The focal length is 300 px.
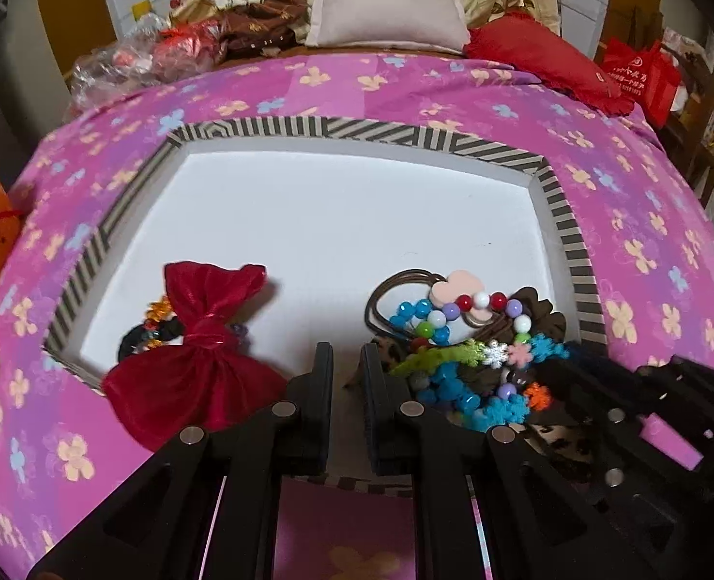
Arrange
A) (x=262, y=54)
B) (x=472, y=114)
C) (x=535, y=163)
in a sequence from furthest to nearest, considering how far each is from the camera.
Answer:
(x=262, y=54), (x=472, y=114), (x=535, y=163)

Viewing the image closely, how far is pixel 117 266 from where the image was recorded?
0.177m

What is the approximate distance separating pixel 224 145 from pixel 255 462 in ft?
0.860

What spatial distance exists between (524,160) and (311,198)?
17.4 cm

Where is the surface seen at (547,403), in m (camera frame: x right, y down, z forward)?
(0.088, 0.052, 0.110)

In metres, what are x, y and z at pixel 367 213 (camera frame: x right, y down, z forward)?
(0.007, -0.052, 0.201)

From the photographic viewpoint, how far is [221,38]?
470mm

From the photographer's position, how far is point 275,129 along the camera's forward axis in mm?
215

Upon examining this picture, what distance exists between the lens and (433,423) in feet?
0.241

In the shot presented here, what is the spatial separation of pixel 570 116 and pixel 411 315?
1.539 feet

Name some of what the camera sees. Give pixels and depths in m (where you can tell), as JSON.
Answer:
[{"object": "red cushion", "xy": [547, 63]}, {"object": "red satin pouch", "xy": [198, 358], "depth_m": 0.114}, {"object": "red bag", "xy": [644, 72]}]

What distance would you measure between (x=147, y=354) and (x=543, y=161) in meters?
0.287

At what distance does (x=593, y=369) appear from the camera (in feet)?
0.303

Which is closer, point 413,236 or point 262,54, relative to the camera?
point 413,236

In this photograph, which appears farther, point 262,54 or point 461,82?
point 262,54

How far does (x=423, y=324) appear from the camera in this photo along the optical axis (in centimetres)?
14.1

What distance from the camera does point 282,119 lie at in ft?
0.678

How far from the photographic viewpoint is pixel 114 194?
23.0 centimetres
